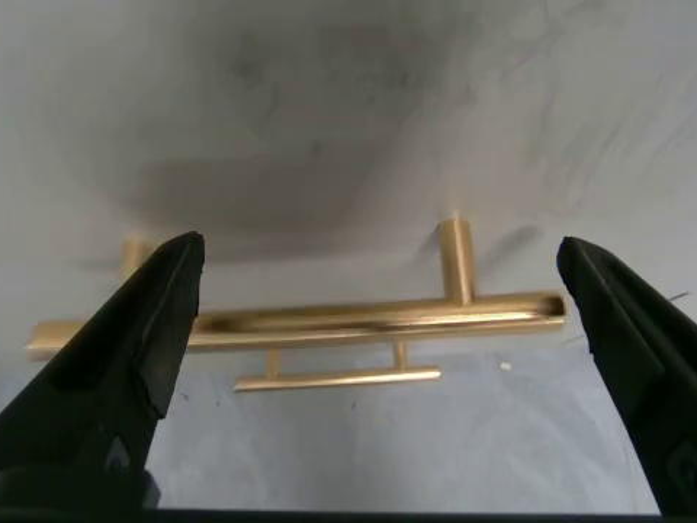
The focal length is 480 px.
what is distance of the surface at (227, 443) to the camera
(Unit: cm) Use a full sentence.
The depth of the surface at (227, 443) is 53 centimetres.
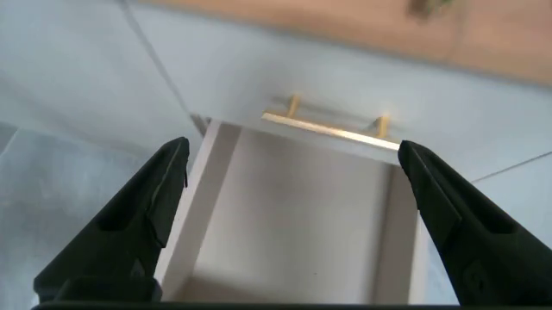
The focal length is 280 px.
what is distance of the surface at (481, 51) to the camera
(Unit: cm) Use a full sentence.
The depth of the surface at (481, 51) is 18 centimetres.
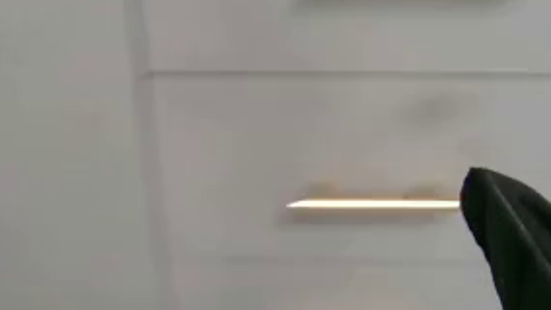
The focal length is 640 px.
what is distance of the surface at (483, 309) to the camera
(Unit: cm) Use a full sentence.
The depth of the surface at (483, 309) is 76 centimetres.
